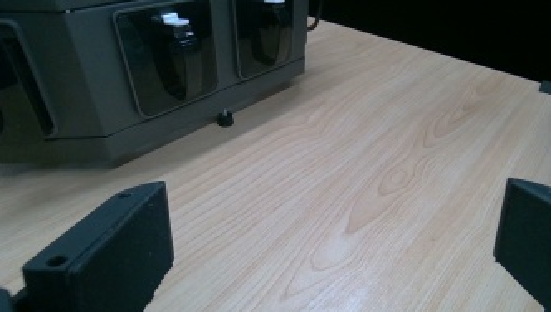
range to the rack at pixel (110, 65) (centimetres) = 26.8
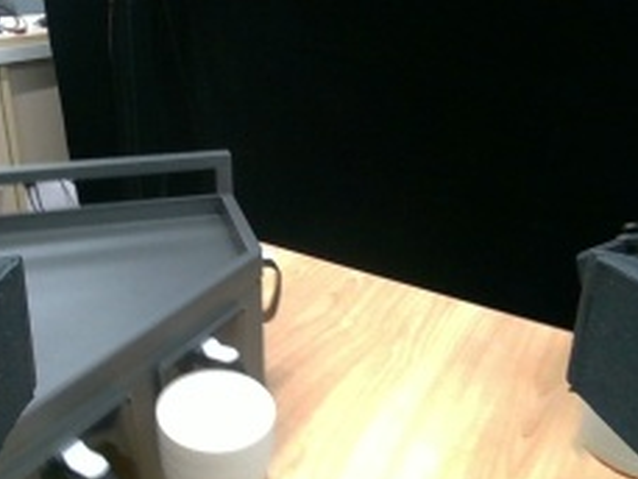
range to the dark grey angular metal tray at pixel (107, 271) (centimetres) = 37.5
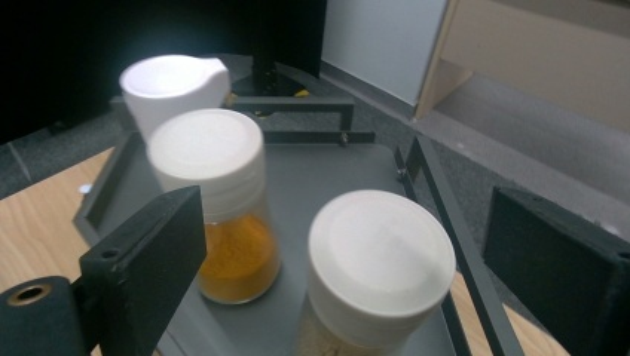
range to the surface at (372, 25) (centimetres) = 164.6
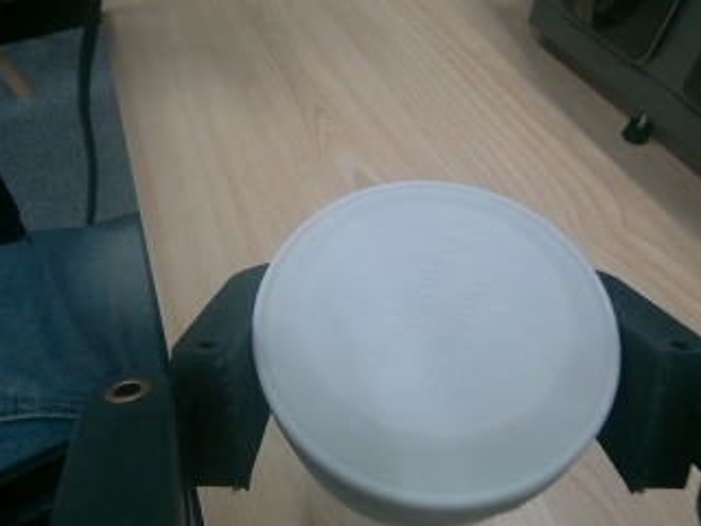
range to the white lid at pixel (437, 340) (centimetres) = 8.2
